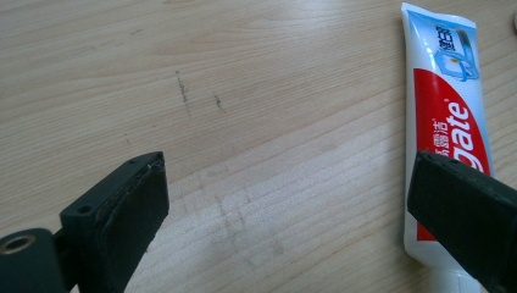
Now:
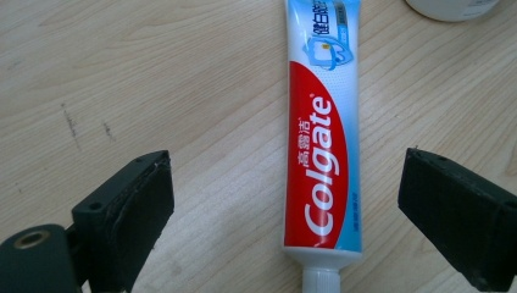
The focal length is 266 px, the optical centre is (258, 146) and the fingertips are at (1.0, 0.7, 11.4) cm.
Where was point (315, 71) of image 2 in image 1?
[447, 80]
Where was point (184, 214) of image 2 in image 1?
[290, 195]
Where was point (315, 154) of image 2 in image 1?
[456, 154]
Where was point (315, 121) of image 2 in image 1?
[453, 123]
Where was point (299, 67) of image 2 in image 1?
[428, 74]
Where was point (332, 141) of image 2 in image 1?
[473, 144]
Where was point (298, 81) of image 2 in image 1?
[428, 86]
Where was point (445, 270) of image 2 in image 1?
out of view
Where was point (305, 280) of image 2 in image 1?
[439, 281]
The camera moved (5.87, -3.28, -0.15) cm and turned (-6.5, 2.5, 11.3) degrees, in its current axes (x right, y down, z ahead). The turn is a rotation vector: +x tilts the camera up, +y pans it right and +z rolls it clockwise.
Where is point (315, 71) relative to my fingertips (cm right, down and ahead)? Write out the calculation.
Same point in image 1: (447, 80)
Lens distortion: small
Corrected for the turn = (447, 80) rotated by (6.5, -2.5, -11.3) degrees = (418, 14)
Shift in x = 418 - 315 = 103 px
Pixels from centre = 418 - 258 = 160 px
Depth = (focal length * move right - pixels from centre * move ahead) / shift = (266 * 5.87 - 160 * (-0.15)) / 103 = (1561.42 - (-24)) / 103 = 1585.42 / 103 = 15.4 cm
Right of the camera = (x - centre x) * depth / focal length = (315 - 258) * 15.4 / 266 = 3.3 cm
Down from the camera = (y - centre y) * depth / focal length = (71 - 146) * 15.4 / 266 = -4.3 cm
Offset = (right, down, depth) - fingertips = (3.3, -4.3, 15.4) - (1.0, 0.7, 11.4) = (2.3, -5.0, 4.0) cm
Would the fingertips close on that exact spot? no
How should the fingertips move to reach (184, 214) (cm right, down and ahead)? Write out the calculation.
Same point in image 1: (290, 195)
Lens distortion: small
Corrected for the turn = (290, 195) rotated by (6.5, -2.5, -11.3) degrees = (284, 158)
Shift in x = 284 - 184 = 100 px
Pixels from centre = 284 - 258 = 26 px
Depth = (focal length * move right - pixels from centre * move ahead) / shift = (266 * 5.87 - 26 * (-0.15)) / 100 = (1561.42 - (-3.9)) / 100 = 1565.32 / 100 = 15.7 cm
Right of the camera = (x - centre x) * depth / focal length = (184 - 258) * 15.7 / 266 = -4.4 cm
Down from the camera = (y - centre y) * depth / focal length = (214 - 146) * 15.7 / 266 = 4.0 cm
Offset = (right, down, depth) - fingertips = (-4.4, 4.0, 15.7) - (1.0, 0.7, 11.4) = (-5.4, 3.3, 4.3) cm
Would the fingertips close on that exact spot? no
